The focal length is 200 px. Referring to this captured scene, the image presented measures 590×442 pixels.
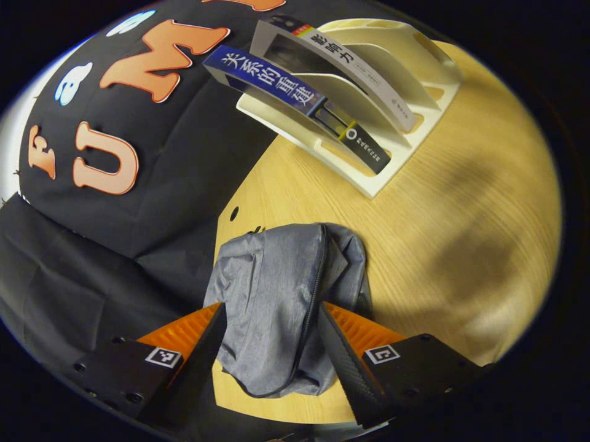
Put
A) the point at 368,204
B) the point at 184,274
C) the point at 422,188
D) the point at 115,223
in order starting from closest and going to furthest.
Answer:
the point at 422,188 < the point at 368,204 < the point at 115,223 < the point at 184,274

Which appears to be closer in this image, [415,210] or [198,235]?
[415,210]

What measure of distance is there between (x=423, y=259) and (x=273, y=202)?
13.11 inches

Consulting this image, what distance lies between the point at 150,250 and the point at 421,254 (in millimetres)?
1063

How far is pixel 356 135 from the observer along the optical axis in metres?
0.18

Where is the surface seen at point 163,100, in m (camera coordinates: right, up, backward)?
(-0.361, 0.410, -0.374)

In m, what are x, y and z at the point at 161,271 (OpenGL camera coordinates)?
(-0.682, -0.299, -0.821)

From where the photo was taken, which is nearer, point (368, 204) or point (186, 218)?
point (368, 204)

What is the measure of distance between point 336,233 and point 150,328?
3.072 feet

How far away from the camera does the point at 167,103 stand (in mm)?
388

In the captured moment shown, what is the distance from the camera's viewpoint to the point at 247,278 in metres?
0.30

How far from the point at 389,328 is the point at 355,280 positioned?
0.222ft

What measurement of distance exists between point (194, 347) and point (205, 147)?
642mm

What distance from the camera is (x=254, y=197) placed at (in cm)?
54.0

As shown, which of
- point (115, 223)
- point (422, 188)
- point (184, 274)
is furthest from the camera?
point (184, 274)

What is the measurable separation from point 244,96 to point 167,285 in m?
1.02

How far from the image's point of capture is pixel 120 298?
556 mm

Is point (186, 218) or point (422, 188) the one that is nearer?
point (422, 188)

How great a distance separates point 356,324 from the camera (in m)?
0.10

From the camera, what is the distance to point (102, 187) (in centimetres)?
47.8

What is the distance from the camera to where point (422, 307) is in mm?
135

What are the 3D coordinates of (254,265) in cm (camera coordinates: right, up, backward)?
(-6.2, -7.9, -29.5)

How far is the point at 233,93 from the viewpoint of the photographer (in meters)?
0.45
